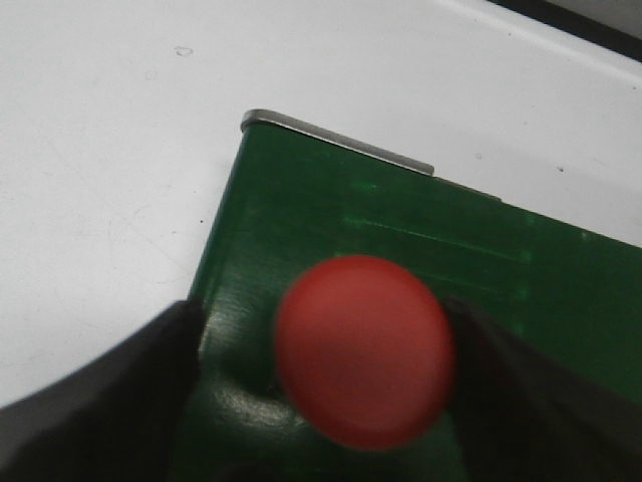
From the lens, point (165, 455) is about 0.103 m away.
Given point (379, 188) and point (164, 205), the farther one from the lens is point (164, 205).
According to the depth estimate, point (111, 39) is 0.269 m from the camera.
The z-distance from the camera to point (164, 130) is 0.261 m.
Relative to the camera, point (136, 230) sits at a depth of 0.243 m.
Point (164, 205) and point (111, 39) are 0.098 m apart.
